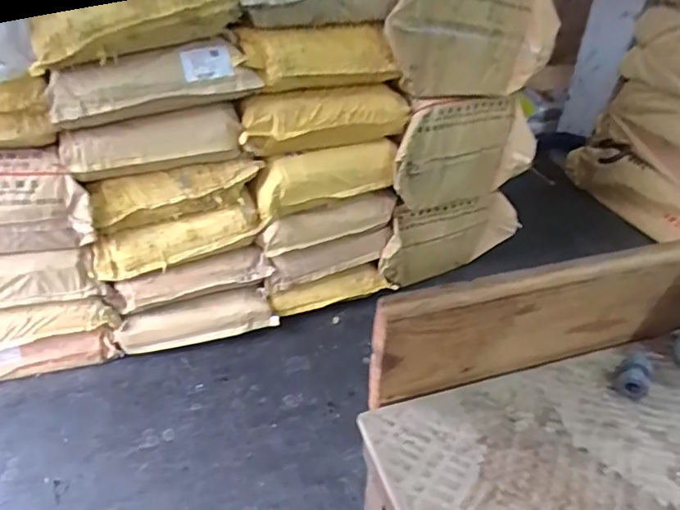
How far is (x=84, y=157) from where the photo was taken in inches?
43.25

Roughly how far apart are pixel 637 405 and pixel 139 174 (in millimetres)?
1090

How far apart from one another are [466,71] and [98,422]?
123.0 cm

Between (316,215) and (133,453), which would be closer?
(133,453)

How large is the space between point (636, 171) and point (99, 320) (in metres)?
1.820

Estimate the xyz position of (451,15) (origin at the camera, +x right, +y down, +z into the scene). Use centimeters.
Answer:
(26.6, -56.8, 124.4)

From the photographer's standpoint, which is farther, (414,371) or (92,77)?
(92,77)

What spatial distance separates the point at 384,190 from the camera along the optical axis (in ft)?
4.708

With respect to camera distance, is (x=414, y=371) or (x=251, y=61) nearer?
(x=414, y=371)

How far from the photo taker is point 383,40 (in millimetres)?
1214

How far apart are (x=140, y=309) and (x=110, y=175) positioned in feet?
1.180

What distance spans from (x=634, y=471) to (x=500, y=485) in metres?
0.099

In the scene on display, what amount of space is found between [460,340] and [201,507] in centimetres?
92.0

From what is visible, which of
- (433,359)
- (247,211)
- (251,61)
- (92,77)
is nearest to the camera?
(433,359)

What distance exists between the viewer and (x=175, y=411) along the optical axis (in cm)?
128.3

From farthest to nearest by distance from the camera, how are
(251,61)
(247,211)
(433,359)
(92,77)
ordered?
1. (247,211)
2. (251,61)
3. (92,77)
4. (433,359)

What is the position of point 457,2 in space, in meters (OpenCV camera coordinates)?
(0.275, -0.592, 1.224)

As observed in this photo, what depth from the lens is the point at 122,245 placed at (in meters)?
1.237

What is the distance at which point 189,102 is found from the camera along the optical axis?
113.1 centimetres

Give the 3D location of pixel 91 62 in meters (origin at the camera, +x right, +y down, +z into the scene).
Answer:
(-0.492, -0.380, 1.035)

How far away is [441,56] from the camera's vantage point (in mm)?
1267

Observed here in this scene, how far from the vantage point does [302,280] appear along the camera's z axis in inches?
58.04

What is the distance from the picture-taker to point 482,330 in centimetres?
39.2
